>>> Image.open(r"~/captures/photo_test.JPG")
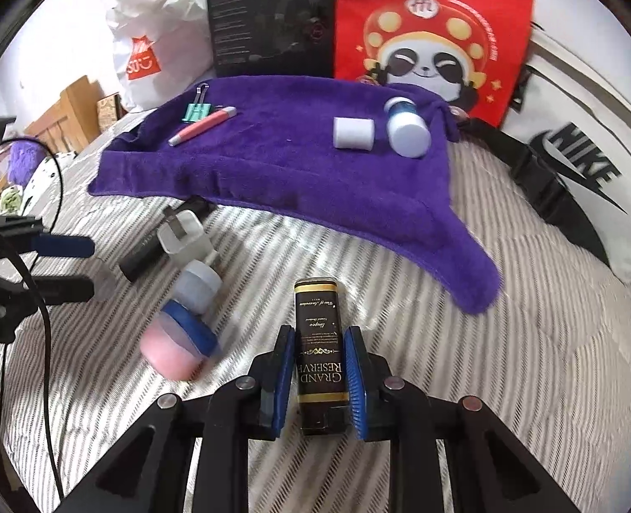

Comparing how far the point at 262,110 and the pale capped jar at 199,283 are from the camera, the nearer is the pale capped jar at 199,283.
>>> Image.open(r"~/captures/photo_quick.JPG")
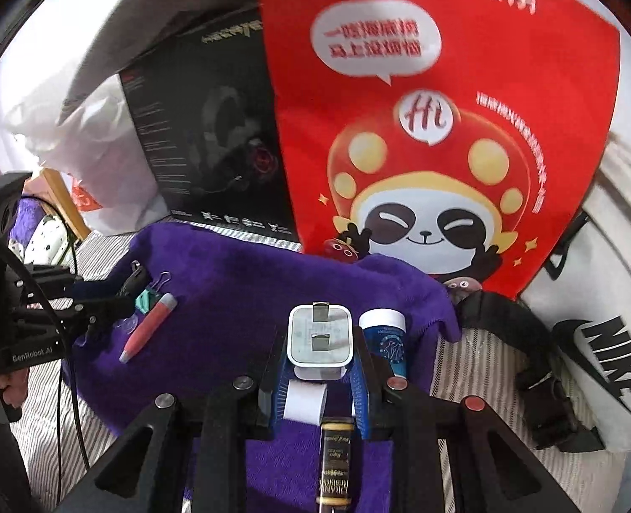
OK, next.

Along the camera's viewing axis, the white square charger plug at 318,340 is 3.8 inches out.
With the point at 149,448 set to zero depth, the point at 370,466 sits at 3.4 inches.
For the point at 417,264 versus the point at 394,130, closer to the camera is the point at 394,130.
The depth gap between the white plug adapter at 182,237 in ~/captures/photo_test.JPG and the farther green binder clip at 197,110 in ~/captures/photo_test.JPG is 5.3 inches.
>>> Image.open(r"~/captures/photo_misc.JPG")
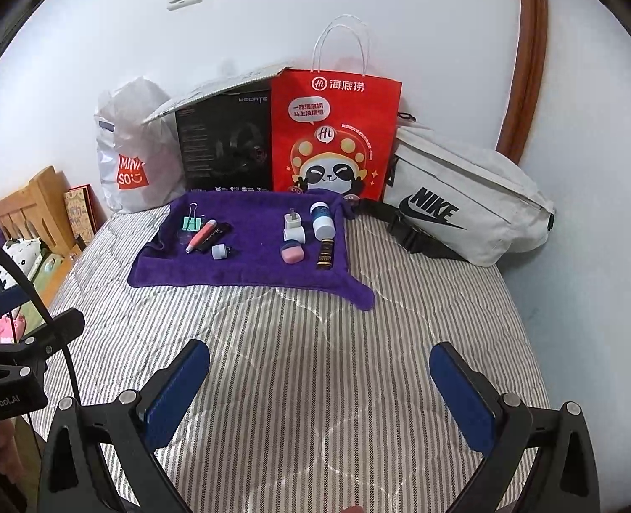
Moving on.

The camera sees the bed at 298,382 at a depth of 10.7 inches.
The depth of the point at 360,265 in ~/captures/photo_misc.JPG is 16.3 inches.
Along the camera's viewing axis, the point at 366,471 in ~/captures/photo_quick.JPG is 5.0 inches out.
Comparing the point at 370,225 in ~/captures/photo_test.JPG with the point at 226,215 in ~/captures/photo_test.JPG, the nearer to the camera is the point at 370,225 in ~/captures/photo_test.JPG.
